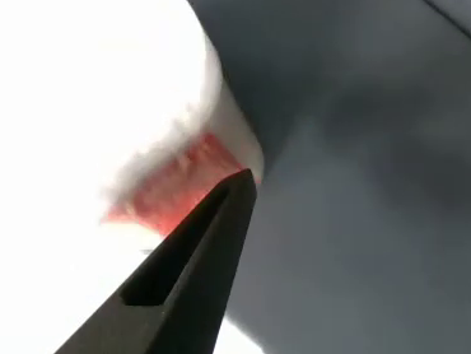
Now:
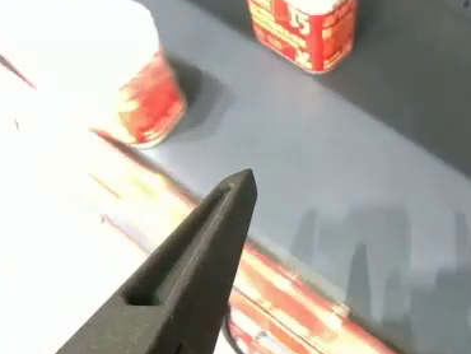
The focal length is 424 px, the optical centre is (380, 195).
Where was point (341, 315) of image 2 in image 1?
out of view
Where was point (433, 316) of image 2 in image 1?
out of view
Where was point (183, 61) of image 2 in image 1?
out of view
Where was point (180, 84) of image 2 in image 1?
out of view
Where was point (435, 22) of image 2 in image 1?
[413, 86]
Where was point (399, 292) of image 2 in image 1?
out of view
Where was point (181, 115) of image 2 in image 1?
out of view
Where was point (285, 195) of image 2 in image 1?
out of view
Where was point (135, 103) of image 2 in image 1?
out of view
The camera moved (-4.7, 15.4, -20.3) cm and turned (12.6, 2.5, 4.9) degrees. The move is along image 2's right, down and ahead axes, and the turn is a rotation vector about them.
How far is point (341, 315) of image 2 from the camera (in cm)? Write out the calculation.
In image 1: out of view, so can't triangulate
Estimated depth ~ 26.8 cm
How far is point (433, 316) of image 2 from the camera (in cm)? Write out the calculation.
In image 1: out of view, so can't triangulate
Estimated depth ~ 27.4 cm
